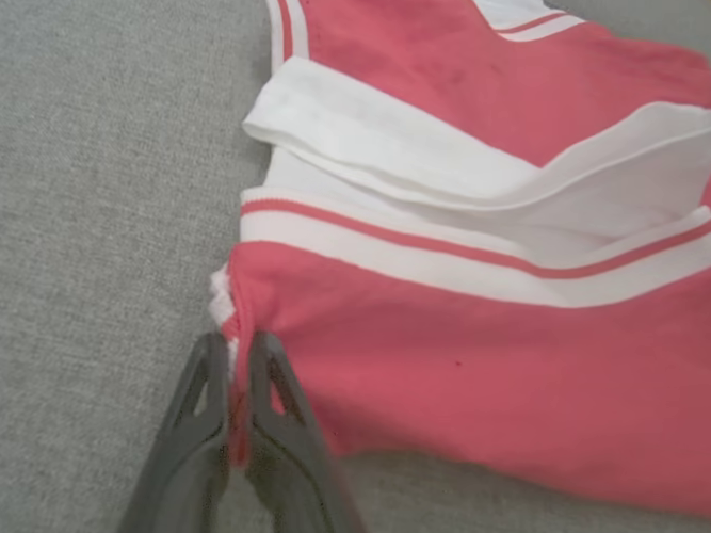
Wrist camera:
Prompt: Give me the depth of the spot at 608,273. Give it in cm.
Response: 17.2 cm

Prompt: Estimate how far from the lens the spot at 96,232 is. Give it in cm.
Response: 11.8 cm

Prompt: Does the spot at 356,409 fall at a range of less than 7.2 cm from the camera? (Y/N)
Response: N

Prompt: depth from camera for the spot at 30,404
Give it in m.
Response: 0.092 m

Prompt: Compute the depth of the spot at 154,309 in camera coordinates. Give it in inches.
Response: 4.5 in

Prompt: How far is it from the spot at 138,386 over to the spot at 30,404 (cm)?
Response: 2.2 cm

